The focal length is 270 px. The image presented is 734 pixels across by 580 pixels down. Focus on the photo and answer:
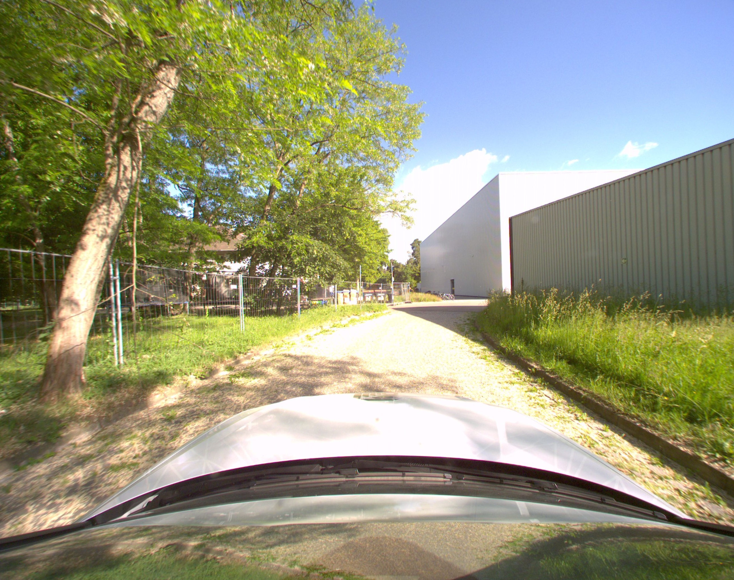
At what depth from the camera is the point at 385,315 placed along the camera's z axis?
50.8 ft

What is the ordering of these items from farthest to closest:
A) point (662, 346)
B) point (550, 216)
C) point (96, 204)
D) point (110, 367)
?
1. point (550, 216)
2. point (110, 367)
3. point (662, 346)
4. point (96, 204)

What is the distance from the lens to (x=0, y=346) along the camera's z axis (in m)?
7.53

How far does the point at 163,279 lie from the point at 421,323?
30.9 ft

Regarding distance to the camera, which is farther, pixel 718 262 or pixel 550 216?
pixel 550 216

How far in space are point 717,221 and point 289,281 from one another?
536 inches

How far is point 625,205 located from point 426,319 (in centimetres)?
827

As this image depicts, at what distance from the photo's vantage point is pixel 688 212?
767 centimetres

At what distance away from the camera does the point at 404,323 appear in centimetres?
1154

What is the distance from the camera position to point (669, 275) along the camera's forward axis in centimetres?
821

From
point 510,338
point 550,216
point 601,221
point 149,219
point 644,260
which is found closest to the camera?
point 510,338

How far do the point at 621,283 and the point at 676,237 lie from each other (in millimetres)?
2021

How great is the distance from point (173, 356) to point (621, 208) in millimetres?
13788

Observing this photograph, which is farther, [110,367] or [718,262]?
[718,262]

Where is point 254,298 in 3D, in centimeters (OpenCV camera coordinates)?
(-579, 50, 1349)

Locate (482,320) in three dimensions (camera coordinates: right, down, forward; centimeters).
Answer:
(410, 119, 1016)

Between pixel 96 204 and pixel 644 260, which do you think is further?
pixel 644 260

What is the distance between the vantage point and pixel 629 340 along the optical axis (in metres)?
4.36

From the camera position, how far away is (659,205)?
838 centimetres

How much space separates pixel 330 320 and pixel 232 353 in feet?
21.2

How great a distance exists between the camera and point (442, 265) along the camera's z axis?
56.4m

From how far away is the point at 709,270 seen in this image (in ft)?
23.7

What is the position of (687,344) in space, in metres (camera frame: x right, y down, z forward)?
(4.21, 0.73, 3.67)
